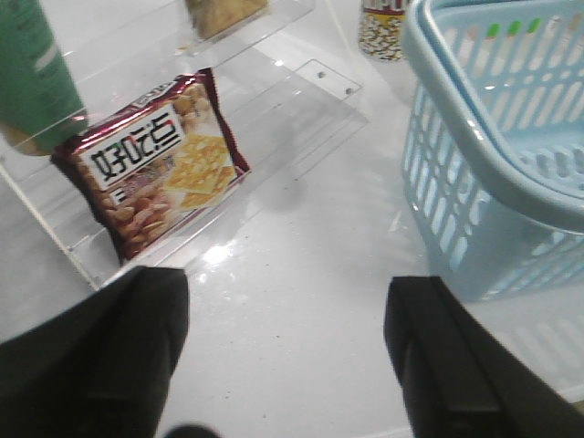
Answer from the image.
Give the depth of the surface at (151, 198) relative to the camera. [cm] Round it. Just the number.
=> 38
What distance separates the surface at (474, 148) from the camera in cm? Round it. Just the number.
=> 26
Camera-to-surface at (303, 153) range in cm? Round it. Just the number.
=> 50
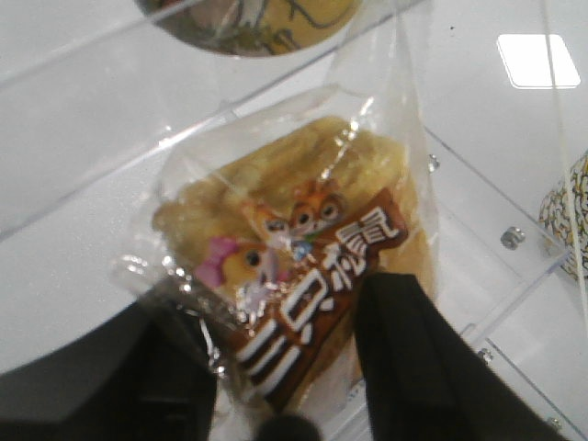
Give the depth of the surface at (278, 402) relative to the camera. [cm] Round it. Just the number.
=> 10
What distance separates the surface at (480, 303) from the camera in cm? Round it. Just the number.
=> 28
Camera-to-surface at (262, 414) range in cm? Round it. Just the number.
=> 10
